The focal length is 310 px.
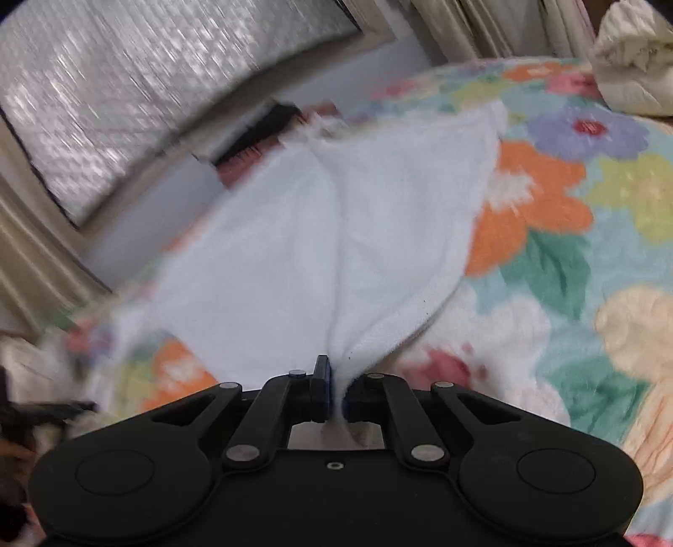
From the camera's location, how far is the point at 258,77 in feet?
3.167

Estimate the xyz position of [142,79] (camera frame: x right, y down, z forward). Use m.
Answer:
(-0.697, -0.776, 0.777)

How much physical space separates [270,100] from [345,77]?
336 millimetres

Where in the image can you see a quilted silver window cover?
(147, 84)

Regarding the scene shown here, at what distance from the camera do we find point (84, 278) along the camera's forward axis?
2.973ft

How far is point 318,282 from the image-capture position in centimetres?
24.2

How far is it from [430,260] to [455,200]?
0.076 metres

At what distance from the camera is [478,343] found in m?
0.155

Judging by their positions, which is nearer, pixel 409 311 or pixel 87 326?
pixel 409 311

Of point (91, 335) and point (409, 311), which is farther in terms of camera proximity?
point (91, 335)

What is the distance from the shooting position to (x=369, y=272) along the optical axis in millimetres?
216

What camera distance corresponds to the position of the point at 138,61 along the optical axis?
2.396ft

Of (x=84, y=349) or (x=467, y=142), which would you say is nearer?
(x=467, y=142)

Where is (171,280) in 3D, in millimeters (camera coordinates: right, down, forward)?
(-293, -23, 510)

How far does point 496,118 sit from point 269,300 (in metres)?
0.356

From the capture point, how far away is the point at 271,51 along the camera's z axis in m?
0.846

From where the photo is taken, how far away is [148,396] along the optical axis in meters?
0.297

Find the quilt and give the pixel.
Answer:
(567, 252)

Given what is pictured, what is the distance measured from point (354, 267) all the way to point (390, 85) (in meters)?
1.330
